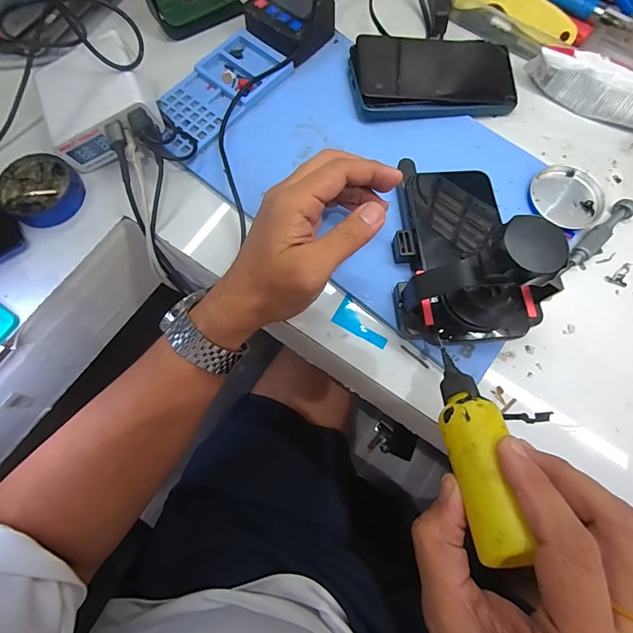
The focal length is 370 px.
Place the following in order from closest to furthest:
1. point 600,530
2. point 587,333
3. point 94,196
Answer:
point 600,530, point 587,333, point 94,196

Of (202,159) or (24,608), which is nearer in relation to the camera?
(24,608)

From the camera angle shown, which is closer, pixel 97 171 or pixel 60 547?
pixel 60 547

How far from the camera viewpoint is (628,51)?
1.316 ft

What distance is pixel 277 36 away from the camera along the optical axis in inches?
13.74

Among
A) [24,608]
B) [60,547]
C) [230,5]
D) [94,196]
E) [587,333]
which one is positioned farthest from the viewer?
[230,5]

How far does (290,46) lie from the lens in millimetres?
348

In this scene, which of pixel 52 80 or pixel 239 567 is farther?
pixel 239 567

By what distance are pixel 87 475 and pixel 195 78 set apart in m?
0.361

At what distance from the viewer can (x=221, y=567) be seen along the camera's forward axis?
0.381 m

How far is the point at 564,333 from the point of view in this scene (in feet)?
0.994

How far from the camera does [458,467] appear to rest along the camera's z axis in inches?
7.76

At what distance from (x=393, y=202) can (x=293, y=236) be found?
129 mm

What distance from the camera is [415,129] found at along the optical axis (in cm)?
35.1

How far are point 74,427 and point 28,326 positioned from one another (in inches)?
3.72

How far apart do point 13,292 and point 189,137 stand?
0.197m

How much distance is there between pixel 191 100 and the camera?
0.351 metres

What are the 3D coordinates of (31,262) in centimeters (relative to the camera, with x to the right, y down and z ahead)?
(-23.7, -4.6, 31.6)

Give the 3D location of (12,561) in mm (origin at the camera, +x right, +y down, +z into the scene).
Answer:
(-188, 151, 243)

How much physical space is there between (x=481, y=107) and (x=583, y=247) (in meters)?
0.170

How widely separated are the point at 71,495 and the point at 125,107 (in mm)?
297

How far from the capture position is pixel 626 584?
5.70 inches

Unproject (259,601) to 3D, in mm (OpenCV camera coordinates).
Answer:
(-52, 262, 356)
